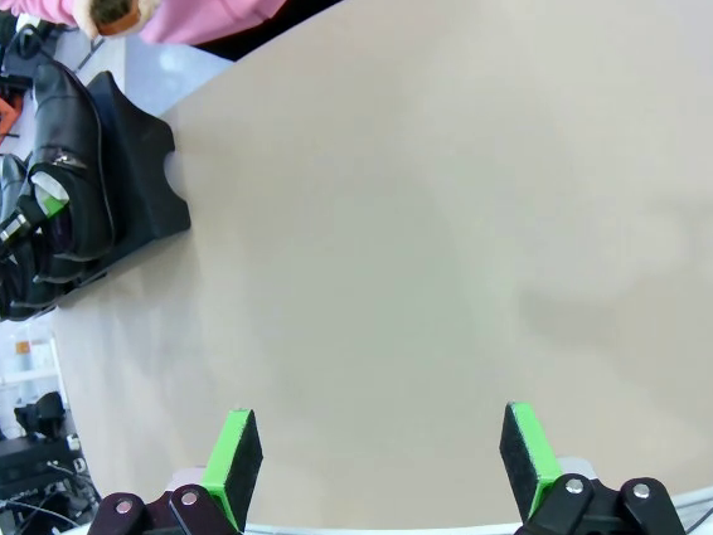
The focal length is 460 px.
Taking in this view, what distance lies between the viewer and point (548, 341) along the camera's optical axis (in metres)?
0.380

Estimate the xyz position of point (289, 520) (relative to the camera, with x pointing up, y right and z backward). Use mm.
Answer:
(-320, -88, -516)

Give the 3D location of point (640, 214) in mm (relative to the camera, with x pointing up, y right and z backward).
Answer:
(48, 245, -341)

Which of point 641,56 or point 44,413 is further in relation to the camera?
point 44,413

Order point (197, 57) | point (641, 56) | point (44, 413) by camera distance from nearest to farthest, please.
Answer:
point (641, 56)
point (197, 57)
point (44, 413)

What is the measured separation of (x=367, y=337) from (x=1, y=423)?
4.353 m

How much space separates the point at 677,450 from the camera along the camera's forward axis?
31.9cm

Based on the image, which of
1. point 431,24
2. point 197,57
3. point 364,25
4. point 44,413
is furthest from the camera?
point 44,413

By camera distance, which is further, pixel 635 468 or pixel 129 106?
pixel 129 106

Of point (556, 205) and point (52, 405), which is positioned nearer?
point (556, 205)

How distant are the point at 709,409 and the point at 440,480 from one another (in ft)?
0.905

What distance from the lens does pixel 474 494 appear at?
0.410 m

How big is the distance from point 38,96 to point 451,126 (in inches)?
20.23

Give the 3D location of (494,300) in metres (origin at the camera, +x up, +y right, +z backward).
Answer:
(-0.029, 0.126, -0.403)

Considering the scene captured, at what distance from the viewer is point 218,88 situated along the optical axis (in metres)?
0.561

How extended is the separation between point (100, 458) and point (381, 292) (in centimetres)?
67.1

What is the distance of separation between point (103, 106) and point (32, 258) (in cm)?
24.4

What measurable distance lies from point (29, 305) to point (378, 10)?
0.633 metres

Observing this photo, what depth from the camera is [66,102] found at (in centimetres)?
46.5

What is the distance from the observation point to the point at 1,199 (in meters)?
0.623

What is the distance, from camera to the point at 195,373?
58.1 centimetres

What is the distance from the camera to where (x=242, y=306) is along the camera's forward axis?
21.24 inches

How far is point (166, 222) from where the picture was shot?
543 millimetres
